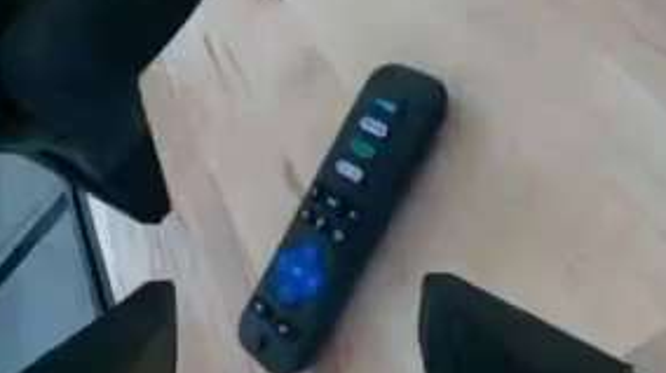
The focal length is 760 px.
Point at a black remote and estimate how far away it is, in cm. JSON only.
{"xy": [395, 120], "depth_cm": 30.8}
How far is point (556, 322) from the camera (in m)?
0.256
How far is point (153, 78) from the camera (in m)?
0.477
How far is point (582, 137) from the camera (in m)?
0.269
